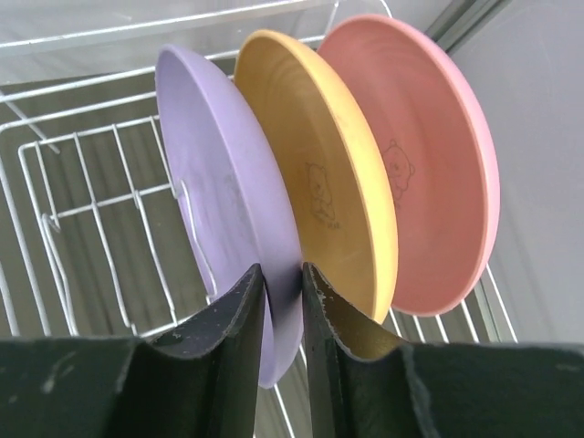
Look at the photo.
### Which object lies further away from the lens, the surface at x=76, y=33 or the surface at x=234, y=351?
the surface at x=76, y=33

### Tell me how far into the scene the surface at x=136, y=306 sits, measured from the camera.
~11.6 inches

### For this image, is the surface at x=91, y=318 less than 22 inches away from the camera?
yes

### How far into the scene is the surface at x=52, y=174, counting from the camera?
~11.6 inches

